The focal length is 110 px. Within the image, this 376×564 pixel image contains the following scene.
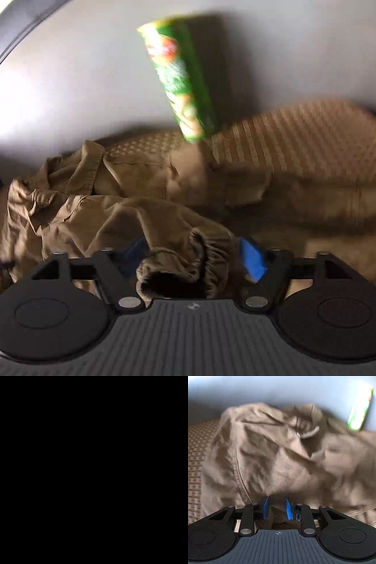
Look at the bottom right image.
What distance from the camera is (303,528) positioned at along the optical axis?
0.204ft

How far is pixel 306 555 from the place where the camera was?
4.1 centimetres

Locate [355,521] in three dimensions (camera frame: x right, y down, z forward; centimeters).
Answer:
(5.7, 3.8, 6.1)

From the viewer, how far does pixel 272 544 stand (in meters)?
0.049

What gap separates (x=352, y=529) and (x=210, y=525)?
0.325 ft

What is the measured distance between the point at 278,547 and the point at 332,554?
31mm

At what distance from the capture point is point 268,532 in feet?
0.194

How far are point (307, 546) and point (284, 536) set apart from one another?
0.015 metres

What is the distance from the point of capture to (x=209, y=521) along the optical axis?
0.058 meters

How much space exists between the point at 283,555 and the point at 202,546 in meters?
0.046

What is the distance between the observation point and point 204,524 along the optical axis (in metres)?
0.054

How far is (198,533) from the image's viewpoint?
4.4 cm

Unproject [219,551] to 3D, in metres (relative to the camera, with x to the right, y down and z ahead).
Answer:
(-0.032, 0.043, 0.037)

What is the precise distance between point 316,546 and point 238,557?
4.3cm

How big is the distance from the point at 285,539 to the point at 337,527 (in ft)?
0.121

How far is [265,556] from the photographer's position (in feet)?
0.131

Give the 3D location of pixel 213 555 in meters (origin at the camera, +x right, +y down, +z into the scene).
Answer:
(-0.033, 0.043, 0.032)

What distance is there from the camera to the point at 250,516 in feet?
0.238
